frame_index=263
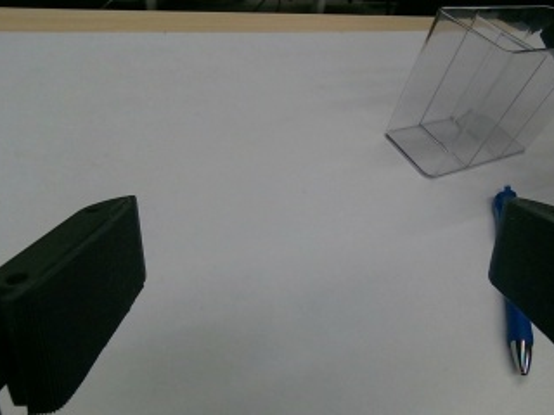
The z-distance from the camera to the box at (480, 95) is 228 mm.
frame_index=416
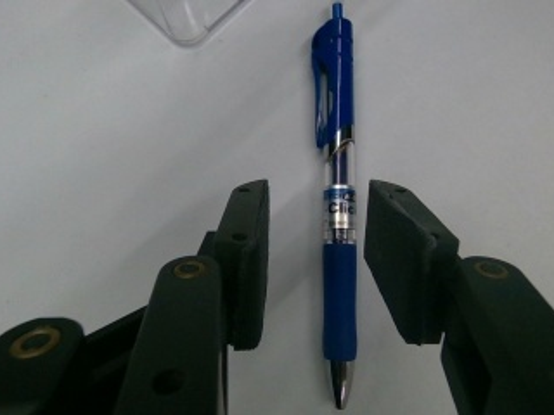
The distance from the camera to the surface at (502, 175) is 141 mm.
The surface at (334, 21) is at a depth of 139 mm.
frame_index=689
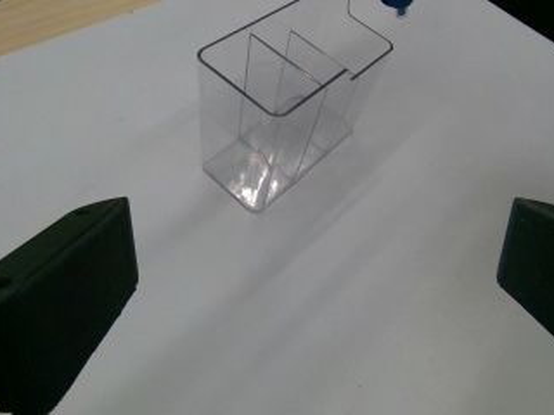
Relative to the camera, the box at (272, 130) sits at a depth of 196 mm.
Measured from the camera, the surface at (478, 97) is 378 mm away.
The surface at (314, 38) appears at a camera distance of 280 mm.
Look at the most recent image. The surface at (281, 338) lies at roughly 231 mm from the camera.
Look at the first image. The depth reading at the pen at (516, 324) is 195 mm.
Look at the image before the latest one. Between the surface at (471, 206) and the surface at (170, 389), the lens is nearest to the surface at (170, 389).
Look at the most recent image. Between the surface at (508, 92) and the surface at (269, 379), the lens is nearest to the surface at (269, 379).
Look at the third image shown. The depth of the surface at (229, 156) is 244 mm.
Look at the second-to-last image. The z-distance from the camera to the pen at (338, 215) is 130 mm.
